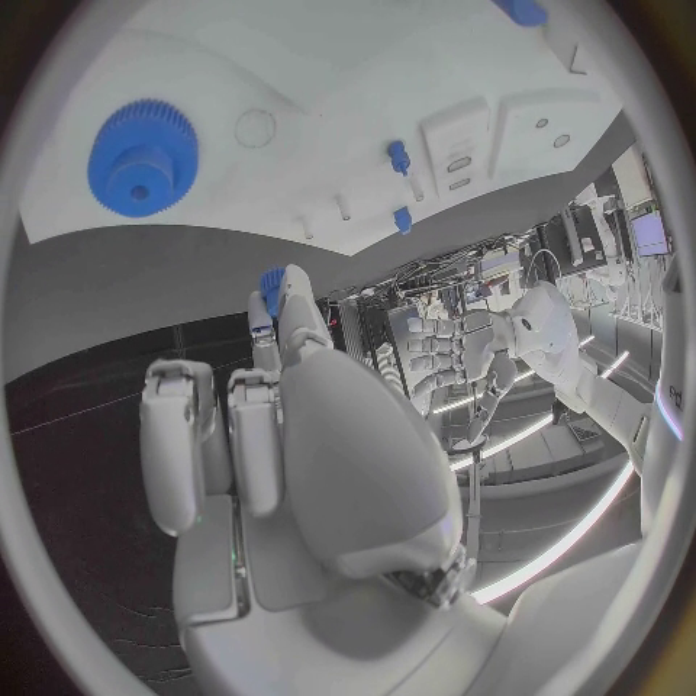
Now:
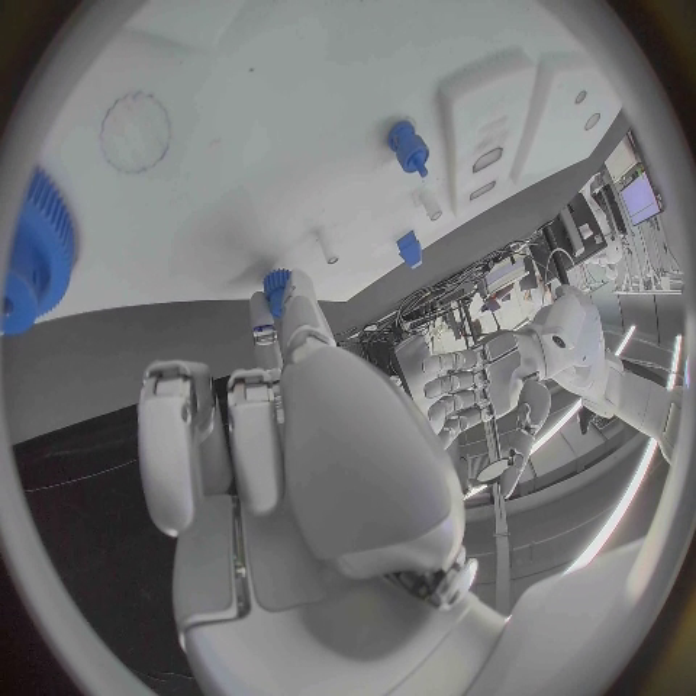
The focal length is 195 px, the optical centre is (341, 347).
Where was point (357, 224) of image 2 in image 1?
[364, 196]
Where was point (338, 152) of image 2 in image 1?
[358, 155]
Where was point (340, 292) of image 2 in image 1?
[346, 247]
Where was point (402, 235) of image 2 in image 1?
[398, 208]
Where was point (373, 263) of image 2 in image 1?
[374, 226]
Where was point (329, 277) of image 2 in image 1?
[340, 232]
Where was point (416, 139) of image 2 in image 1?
[403, 154]
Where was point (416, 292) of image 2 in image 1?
[412, 262]
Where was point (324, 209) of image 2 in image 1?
[344, 184]
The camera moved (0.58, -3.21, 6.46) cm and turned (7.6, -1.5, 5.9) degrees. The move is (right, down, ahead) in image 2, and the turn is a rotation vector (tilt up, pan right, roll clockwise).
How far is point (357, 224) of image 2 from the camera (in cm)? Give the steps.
Match in image 1: (364, 196)
Lens distortion: too large to triangulate
Depth by eye ≈ 12.4 cm
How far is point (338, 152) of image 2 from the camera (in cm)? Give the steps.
Match in image 1: (358, 155)
Lens distortion: small
Corrected for the turn = (358, 155) rotated by (-7.6, 1.5, -5.9) degrees = (345, 199)
Shift in y = 199 - 152 = 47 px
Pixels from centre = 199 - 347 = -148 px
Depth = (focal length * move down - pixels from centre * move ahead) / shift = (195 * (-3.21) - (-148) * 6.46) / 47 = (-625.95 - (-956.08)) / 47 = 330.13 / 47 = 7.0 cm
